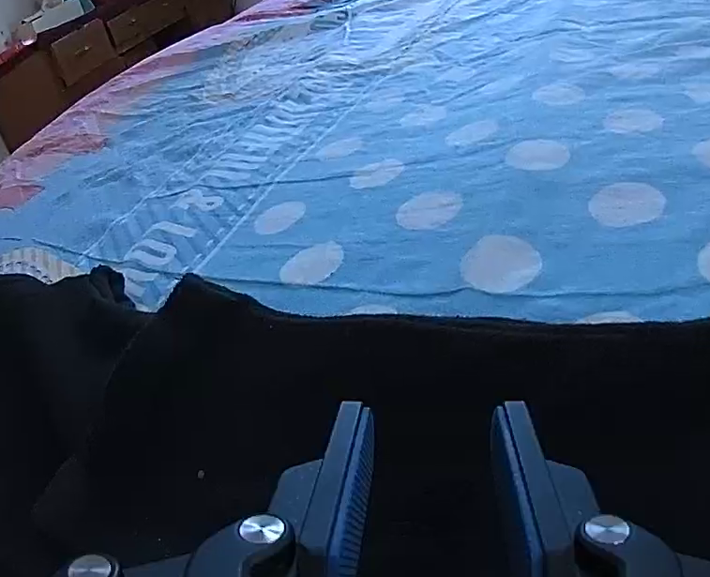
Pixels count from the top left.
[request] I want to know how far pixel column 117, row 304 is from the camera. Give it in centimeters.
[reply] It's roughly 25.6 centimeters from the lens.
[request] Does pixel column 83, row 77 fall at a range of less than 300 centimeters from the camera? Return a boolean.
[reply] True
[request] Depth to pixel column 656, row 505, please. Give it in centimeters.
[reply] About 10.8 centimeters from the camera.
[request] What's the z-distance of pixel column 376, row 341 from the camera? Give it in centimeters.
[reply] 16.4 centimeters.
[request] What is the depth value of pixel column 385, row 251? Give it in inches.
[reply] Maybe 9.4 inches.
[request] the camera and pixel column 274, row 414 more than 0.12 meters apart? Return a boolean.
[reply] True
